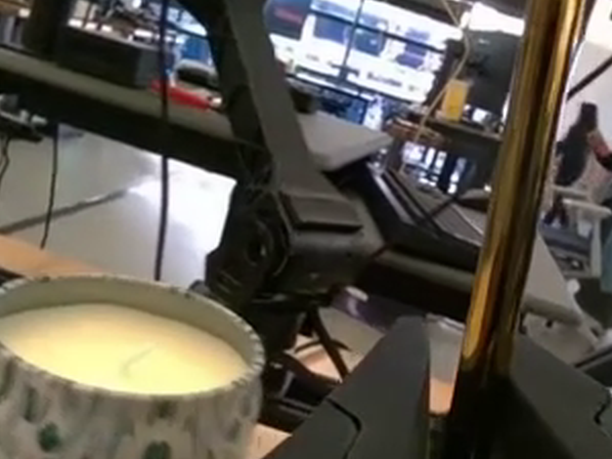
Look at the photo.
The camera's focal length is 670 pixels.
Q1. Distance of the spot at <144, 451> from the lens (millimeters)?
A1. 133 mm

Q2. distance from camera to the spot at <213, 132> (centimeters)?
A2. 79.4 cm

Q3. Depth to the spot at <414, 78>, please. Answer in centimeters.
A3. 382.1 cm

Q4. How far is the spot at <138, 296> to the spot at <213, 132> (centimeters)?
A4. 63.0 cm

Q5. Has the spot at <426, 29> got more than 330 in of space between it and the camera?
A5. no

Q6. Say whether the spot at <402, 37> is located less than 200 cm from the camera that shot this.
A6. no

